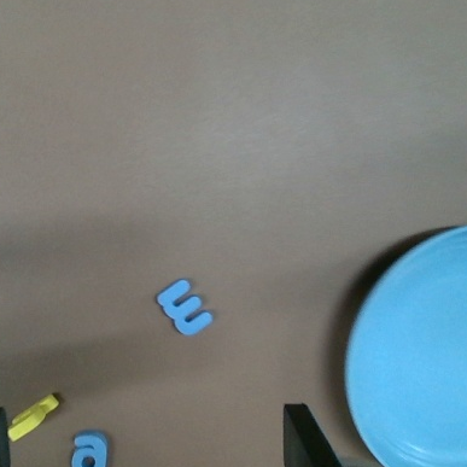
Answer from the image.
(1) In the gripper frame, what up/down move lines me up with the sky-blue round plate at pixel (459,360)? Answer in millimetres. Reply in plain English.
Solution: The TCP, moving up or down in the tool frame to center on the sky-blue round plate at pixel (459,360), needs to go 46 mm down.
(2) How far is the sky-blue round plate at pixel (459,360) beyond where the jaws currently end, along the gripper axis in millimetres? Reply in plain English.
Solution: Looks like 167 mm.
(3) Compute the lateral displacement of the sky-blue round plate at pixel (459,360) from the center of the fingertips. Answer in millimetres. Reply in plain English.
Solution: Roughly 218 mm to the right for the sky-blue round plate at pixel (459,360).
